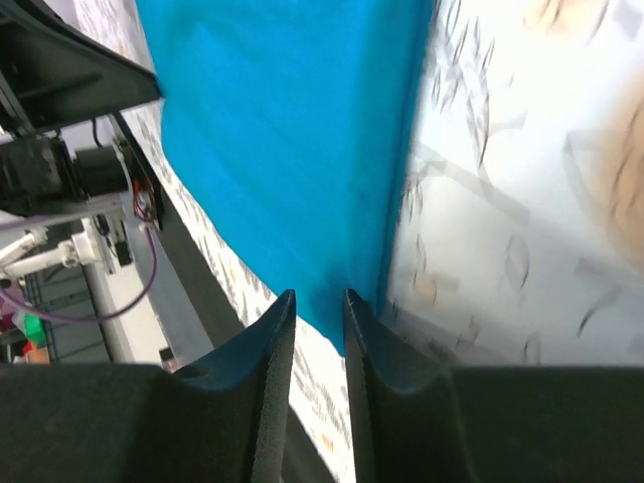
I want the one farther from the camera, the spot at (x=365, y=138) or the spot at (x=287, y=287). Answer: the spot at (x=287, y=287)
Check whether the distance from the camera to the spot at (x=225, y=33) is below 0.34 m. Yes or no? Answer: yes
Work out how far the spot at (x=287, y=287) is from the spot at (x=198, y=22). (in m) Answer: approximately 0.132 m
